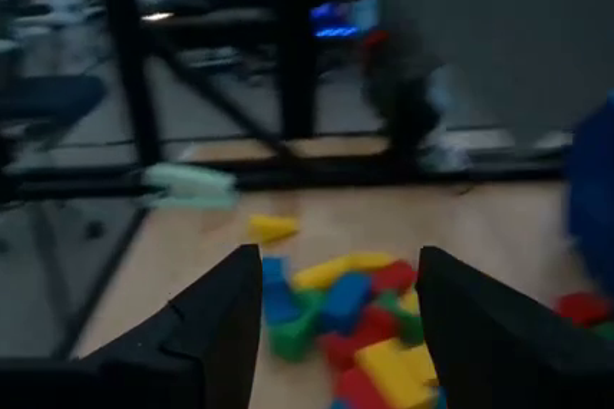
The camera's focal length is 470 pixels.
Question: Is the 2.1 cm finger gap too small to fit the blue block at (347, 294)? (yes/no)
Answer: yes

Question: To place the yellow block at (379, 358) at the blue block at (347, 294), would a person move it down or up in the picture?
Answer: up

